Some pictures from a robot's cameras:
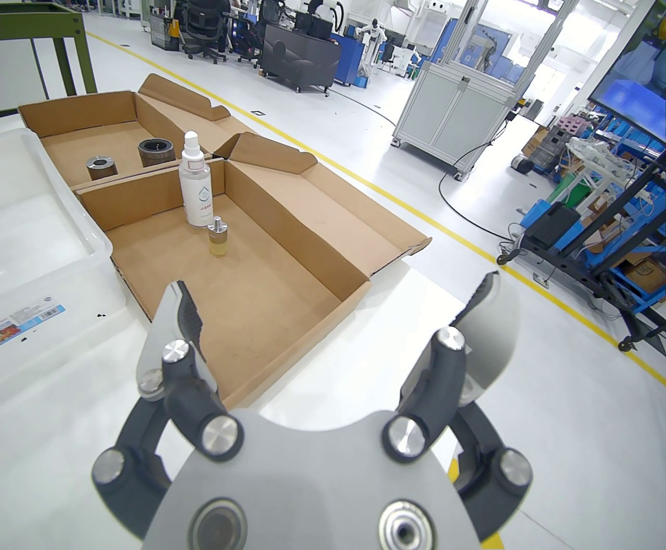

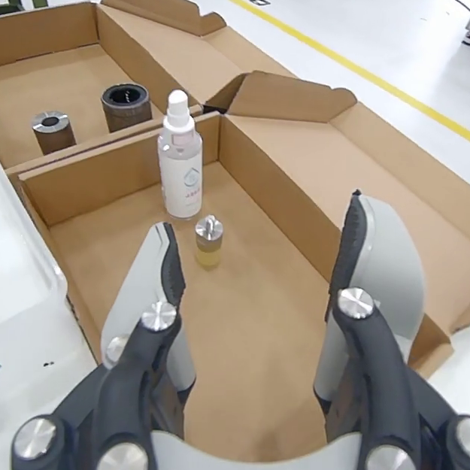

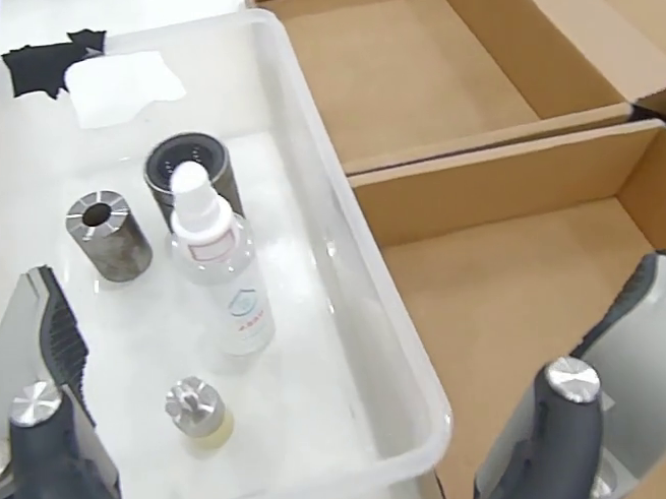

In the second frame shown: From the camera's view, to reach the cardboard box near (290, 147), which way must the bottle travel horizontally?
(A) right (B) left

(A)

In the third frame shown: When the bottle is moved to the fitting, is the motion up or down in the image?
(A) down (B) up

(A)

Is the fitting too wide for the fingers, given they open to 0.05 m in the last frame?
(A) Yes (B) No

(B)

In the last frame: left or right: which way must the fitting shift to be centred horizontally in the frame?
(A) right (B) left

(A)

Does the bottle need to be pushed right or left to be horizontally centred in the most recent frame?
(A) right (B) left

(A)

